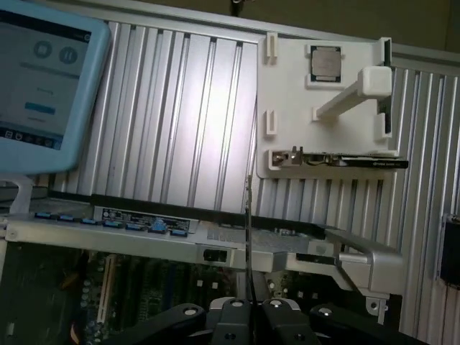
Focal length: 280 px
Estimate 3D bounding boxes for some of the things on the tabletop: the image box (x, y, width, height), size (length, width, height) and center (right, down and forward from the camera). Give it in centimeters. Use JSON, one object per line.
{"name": "white plastic holder", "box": [312, 66, 80, 55], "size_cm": [3.2, 3.0, 15.1], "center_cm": [13.9, -8.3, 35.1]}

